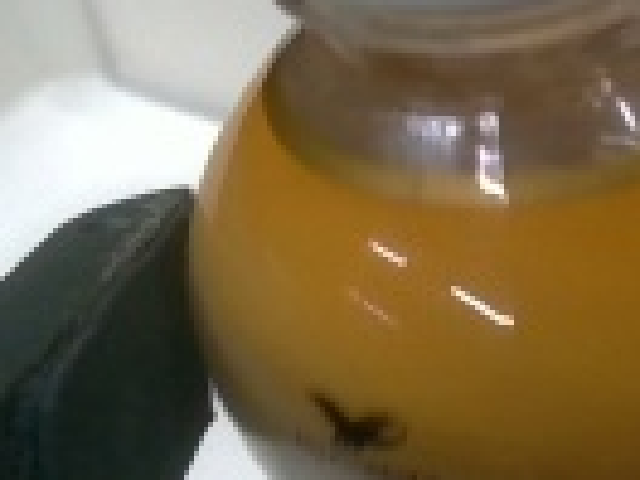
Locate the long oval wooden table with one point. This photo doesn't show any long oval wooden table.
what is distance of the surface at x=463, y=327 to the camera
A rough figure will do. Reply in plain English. Looks like 0.06 m.
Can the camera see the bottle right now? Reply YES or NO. YES.
